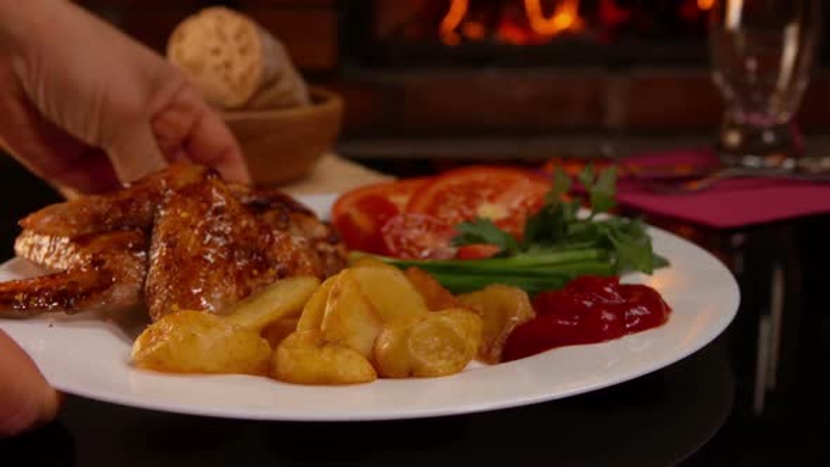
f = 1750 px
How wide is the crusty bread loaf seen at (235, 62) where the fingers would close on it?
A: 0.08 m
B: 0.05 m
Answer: B: 0.05 m
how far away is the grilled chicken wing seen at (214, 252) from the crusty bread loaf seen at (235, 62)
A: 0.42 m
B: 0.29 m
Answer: B: 0.29 m
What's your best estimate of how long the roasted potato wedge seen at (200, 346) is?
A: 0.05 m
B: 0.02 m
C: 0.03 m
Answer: A: 0.05 m
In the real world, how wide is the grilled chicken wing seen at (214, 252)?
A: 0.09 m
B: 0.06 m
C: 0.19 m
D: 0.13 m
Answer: B: 0.06 m
